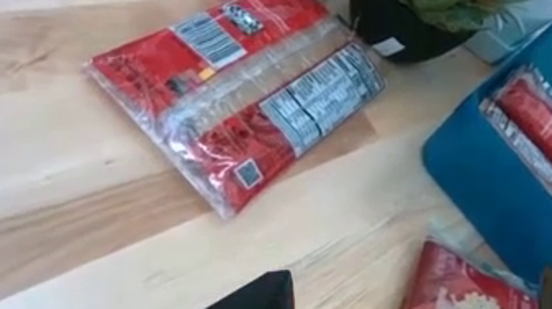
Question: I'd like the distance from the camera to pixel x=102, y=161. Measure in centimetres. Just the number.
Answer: 26.8

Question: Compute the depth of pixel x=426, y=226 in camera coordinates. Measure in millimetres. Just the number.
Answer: 336

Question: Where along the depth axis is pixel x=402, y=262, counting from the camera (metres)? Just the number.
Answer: 0.313

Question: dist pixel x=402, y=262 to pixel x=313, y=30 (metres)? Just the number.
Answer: 0.164

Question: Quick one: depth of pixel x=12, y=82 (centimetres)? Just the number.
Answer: 27.0

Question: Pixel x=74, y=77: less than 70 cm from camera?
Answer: yes

